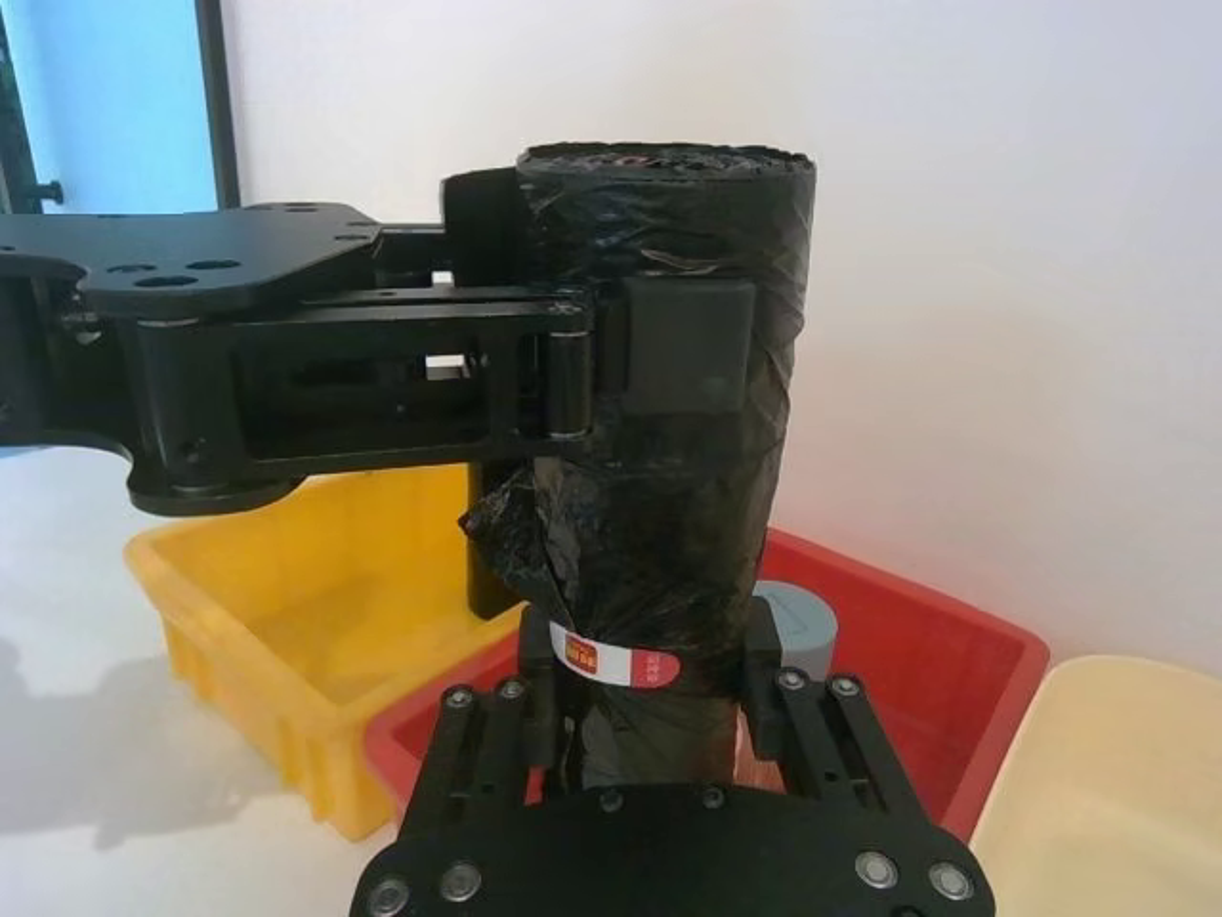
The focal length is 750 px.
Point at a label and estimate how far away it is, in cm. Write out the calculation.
Location: (623, 661)
Edges: (553, 646), (676, 679)
Apparent size = sqrt((676 - 553)**2 + (679 - 646)**2) = 127 px
Physical size ~ 2.5 cm
Distance from the camera = focal length * physical size / apparent size = 750 * 2.5 / 127 = 14.8 cm
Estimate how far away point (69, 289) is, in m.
0.10
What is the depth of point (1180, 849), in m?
0.32
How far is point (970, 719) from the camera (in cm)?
35.6
